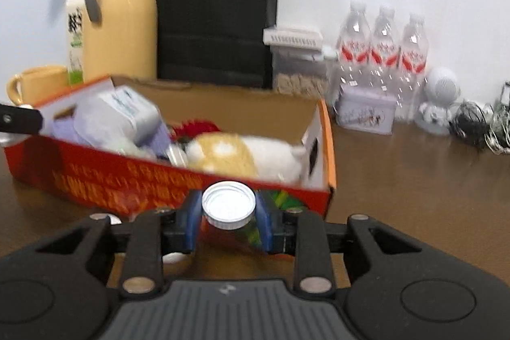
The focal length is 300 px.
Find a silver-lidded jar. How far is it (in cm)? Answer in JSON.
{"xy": [229, 204], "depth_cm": 12.7}
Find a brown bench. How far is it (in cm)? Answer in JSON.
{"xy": [430, 198], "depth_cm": 29.3}
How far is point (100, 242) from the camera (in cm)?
7.5
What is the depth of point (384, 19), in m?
0.517
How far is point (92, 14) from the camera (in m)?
0.416
